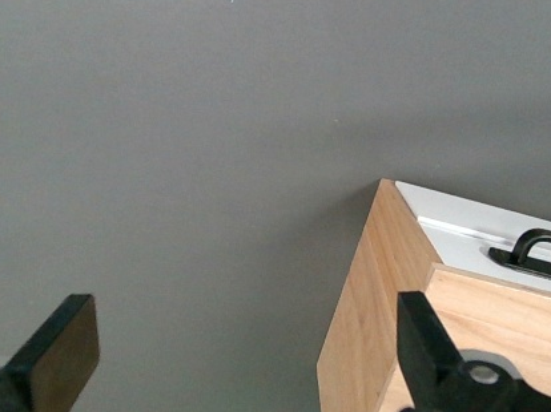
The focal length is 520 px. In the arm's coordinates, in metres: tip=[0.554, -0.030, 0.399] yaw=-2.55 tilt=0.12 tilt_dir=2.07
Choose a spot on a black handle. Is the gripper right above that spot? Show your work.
Black handle: pixel (514, 259)
Where the gripper would land: (275, 112)
Gap right in the picture ≈ 0.202 m
Gap up in the picture ≈ -0.102 m
Picture right, in the arm's axes = (cos(yaw), sin(yaw)) = (cos(-2.55), sin(-2.55)) = (-0.830, -0.558)
Picture up, in the arm's axes = (-sin(yaw), cos(yaw)) = (0.558, -0.830)
Move = gap right * picture right + gap up * picture up = 0.202 * (-0.830, -0.558) + (-0.102) * (0.558, -0.830) = (-0.225, -0.028) m
New position = tip + move = (0.554, -0.030) + (-0.225, -0.028) = (0.329, -0.058) m
Length of the move = sqrt((-0.225)^2 + (-0.028)^2) = 0.227 m
Lined up (within 0.02 m)? 0.227 >= 0.02, so no
